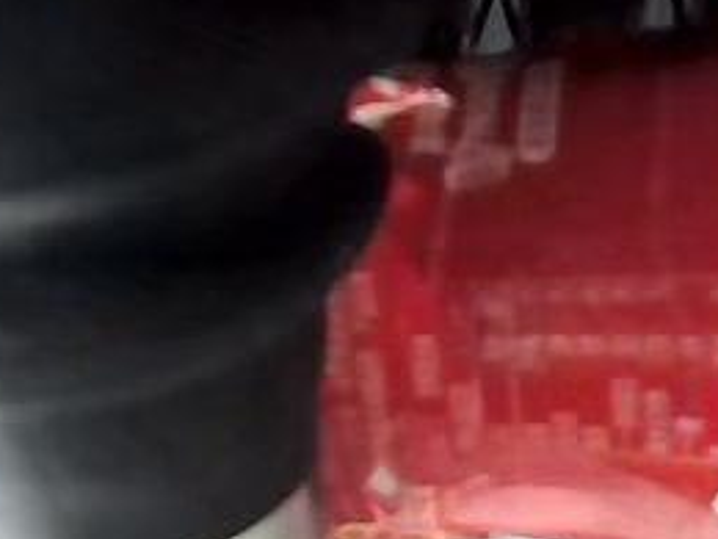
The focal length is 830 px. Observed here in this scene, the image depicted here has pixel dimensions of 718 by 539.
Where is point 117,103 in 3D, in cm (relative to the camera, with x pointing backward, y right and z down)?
(-5.2, -1.4, -1.0)

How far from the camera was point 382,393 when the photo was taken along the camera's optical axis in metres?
0.086

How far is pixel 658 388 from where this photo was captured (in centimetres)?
7.9

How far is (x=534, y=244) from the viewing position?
3.24 inches

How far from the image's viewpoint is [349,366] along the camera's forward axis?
0.284 ft

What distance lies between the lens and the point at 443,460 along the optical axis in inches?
3.38

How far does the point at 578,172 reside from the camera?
3.28 inches

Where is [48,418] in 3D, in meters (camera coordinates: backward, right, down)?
(-0.061, -0.022, 0.011)

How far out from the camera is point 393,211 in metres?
0.086

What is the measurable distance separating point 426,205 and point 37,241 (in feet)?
0.133

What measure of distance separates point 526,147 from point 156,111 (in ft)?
0.144

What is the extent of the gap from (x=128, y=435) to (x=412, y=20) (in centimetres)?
3.8

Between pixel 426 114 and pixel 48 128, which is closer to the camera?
pixel 48 128

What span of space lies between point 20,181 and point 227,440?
0.080 feet

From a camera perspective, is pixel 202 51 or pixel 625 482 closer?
pixel 202 51

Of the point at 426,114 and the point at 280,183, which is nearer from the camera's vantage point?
the point at 280,183

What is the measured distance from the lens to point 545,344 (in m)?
0.082

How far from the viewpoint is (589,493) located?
8.2 cm

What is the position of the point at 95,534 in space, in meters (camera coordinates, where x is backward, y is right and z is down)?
(-0.067, -0.021, 0.021)

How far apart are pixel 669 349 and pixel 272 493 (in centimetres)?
4.0
